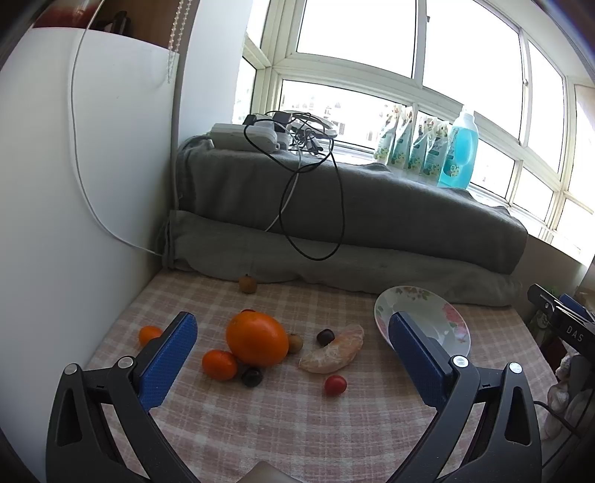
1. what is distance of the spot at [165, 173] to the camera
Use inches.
13.9
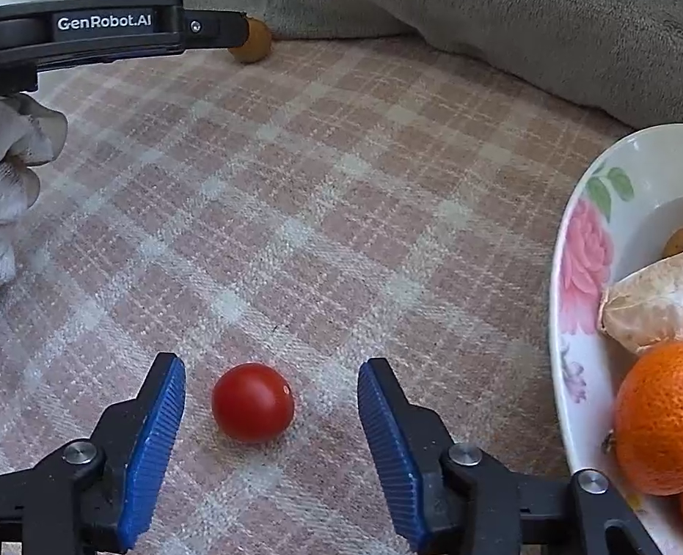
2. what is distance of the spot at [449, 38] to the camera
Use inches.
8.1
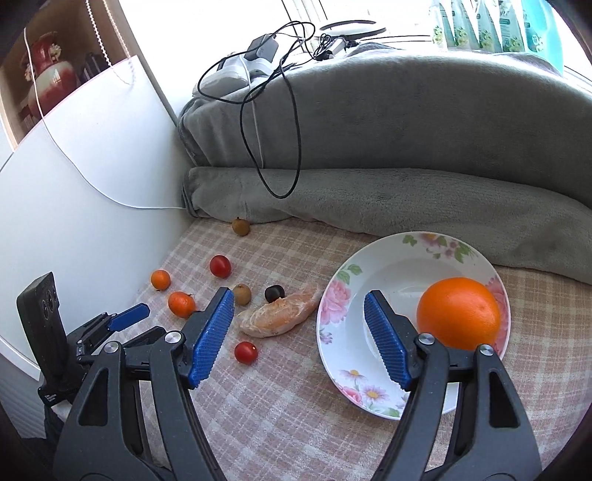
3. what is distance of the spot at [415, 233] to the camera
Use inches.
8.5
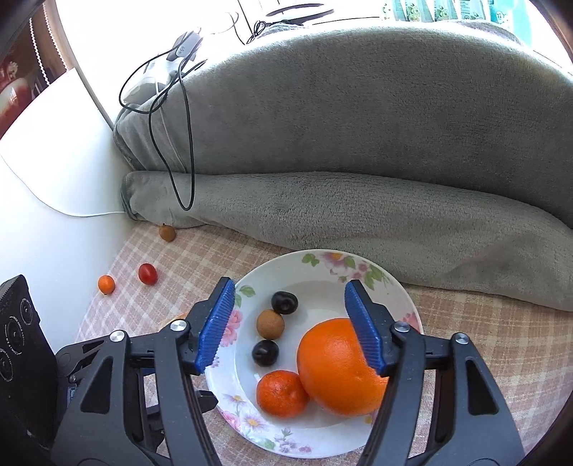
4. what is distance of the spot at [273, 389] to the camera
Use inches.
4.9
